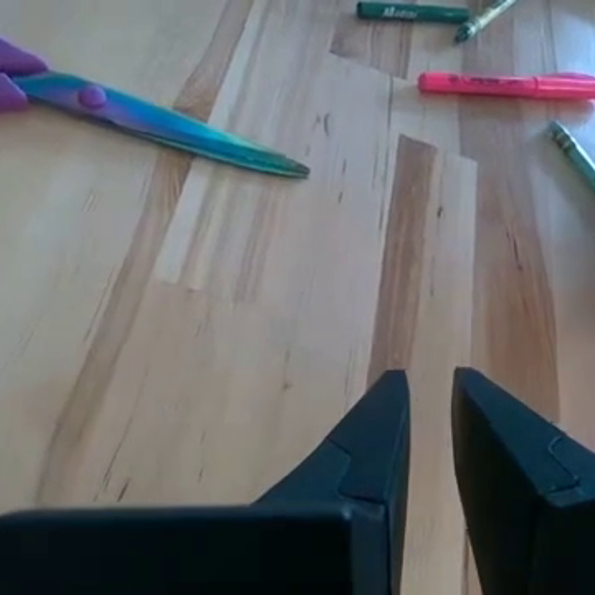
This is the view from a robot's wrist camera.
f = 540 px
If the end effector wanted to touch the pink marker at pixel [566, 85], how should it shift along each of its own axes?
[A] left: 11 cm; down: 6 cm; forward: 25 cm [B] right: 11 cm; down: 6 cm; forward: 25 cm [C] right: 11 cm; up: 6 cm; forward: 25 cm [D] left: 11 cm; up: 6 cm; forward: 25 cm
[C] right: 11 cm; up: 6 cm; forward: 25 cm
